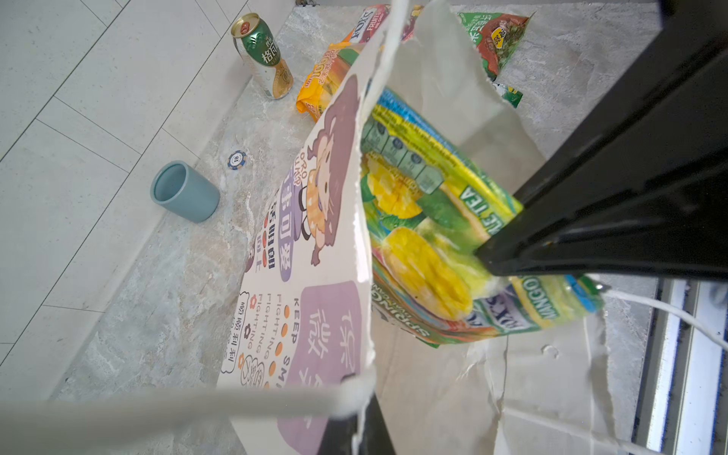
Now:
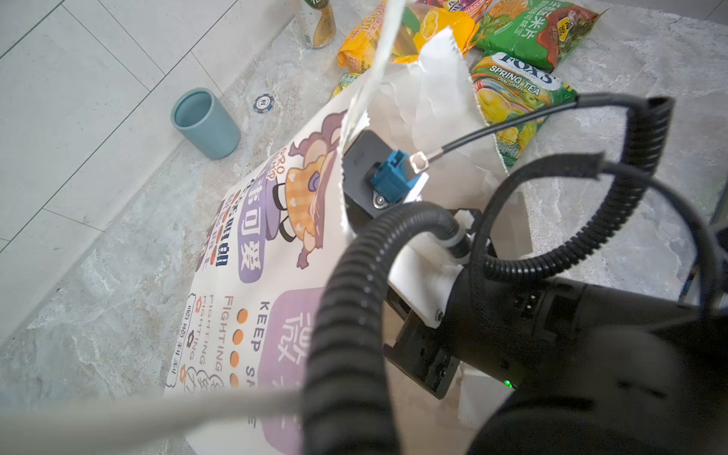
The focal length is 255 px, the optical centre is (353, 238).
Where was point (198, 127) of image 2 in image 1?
[178, 197]
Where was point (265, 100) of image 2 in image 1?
[238, 157]
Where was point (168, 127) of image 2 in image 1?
[150, 203]
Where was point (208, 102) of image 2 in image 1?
[183, 172]
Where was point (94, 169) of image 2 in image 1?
[86, 256]
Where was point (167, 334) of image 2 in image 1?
[174, 406]
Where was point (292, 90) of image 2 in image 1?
[261, 142]
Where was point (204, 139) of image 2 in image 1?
[186, 205]
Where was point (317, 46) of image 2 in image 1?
[278, 97]
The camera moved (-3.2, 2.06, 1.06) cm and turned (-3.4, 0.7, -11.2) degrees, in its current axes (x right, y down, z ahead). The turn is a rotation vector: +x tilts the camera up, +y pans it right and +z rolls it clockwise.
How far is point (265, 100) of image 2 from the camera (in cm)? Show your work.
Match in image 1: (238, 157)
Lens distortion: small, but non-square pixels can throw off triangulation
Estimated depth ≈ 47.1 cm
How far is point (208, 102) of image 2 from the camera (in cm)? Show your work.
Match in image 1: (183, 172)
Lens distortion: small, but non-square pixels can throw off triangulation
Estimated depth ≈ 41.3 cm
